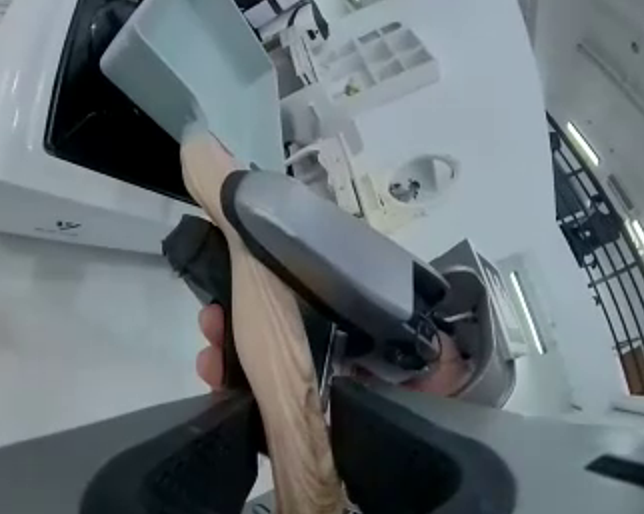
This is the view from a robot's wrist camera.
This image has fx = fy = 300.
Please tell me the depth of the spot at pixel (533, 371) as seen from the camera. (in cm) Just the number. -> 354.5
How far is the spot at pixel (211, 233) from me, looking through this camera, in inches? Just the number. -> 4.7
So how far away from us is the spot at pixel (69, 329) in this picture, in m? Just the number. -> 0.162
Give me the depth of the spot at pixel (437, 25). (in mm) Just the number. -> 2768
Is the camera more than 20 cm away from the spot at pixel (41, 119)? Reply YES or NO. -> NO
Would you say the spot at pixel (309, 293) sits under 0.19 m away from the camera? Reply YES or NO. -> YES
